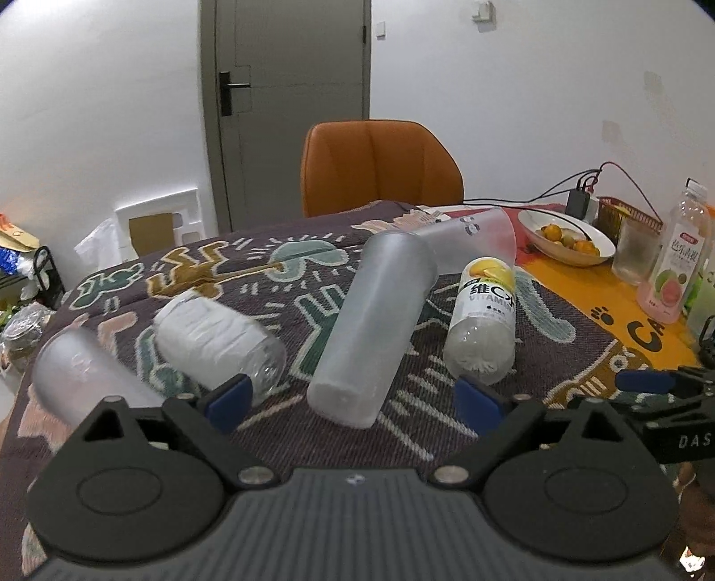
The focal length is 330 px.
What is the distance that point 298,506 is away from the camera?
50 millimetres

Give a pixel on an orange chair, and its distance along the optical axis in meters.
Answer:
(380, 168), 0.846 meters

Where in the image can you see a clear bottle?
[214,340]

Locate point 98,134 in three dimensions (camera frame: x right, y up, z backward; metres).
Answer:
(-1.191, 0.768, -1.065)

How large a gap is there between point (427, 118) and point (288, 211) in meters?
0.894

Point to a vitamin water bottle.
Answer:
(484, 313)

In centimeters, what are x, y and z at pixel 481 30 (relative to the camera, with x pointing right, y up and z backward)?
(44.0, 92.5, -80.1)

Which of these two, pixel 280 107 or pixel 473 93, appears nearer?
pixel 473 93

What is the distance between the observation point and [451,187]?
33.81 inches

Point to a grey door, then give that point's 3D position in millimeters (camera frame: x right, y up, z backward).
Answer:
[285,107], at (-339, 956, -1439)

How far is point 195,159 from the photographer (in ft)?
4.539

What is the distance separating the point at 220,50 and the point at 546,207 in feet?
4.933

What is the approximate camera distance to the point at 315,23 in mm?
1234

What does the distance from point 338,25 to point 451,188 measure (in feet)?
4.043

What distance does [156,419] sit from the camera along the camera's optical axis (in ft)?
0.255

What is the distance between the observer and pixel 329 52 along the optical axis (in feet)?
4.460

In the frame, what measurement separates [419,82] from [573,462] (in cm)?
152.1

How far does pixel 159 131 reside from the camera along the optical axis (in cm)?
122.2

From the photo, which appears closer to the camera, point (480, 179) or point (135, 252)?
point (480, 179)

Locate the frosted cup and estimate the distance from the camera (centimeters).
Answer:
[372, 330], 25.0 centimeters

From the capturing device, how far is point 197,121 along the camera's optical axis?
1.285 meters

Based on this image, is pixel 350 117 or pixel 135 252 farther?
pixel 350 117

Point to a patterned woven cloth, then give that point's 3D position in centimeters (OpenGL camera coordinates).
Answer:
(277,276), at (-9.4, 2.7, -40.5)
